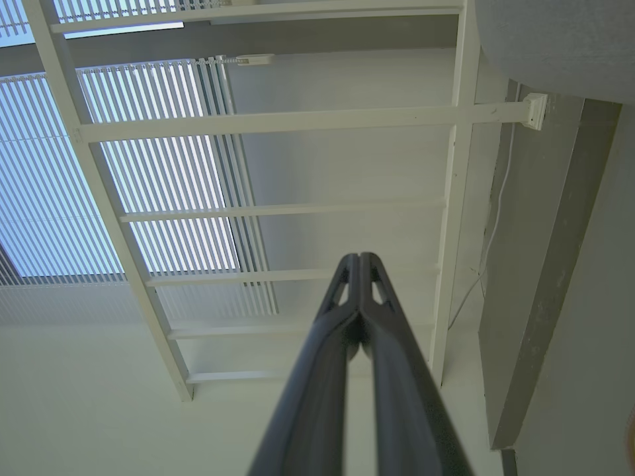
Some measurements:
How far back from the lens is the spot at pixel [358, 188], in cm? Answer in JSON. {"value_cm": 99.1}
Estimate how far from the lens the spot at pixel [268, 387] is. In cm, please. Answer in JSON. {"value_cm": 117.9}
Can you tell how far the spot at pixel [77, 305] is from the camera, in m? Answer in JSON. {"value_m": 1.346}
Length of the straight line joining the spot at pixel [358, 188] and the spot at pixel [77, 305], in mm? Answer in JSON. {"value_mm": 1204}
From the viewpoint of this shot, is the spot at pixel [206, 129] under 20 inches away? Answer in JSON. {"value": false}
